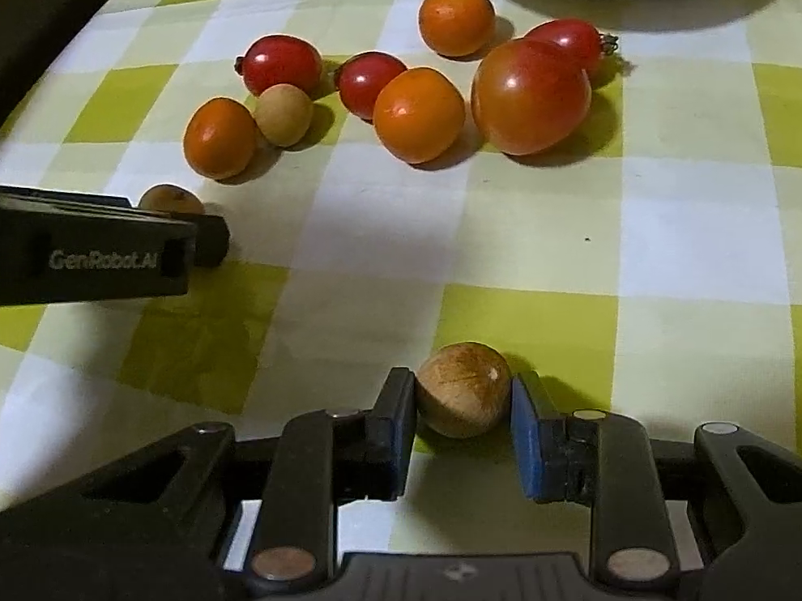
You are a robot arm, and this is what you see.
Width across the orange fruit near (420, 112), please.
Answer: 3.3 cm.
